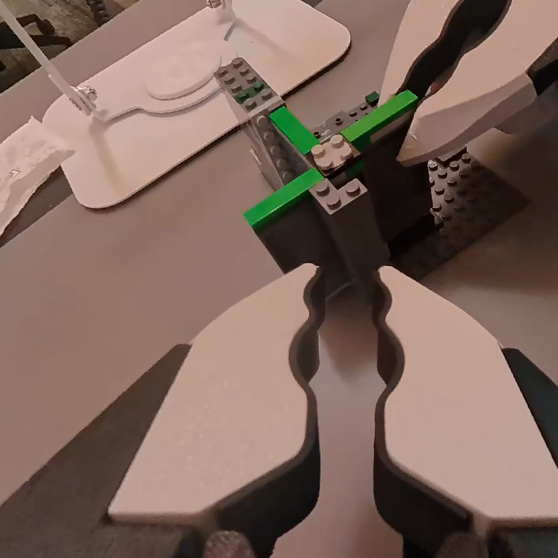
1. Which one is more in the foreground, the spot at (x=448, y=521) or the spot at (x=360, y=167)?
spot at (x=448, y=521)
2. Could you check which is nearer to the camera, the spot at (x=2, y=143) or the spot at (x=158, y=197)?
spot at (x=158, y=197)
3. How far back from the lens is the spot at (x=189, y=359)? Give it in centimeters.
9.4
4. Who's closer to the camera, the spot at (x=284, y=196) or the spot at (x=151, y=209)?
spot at (x=284, y=196)
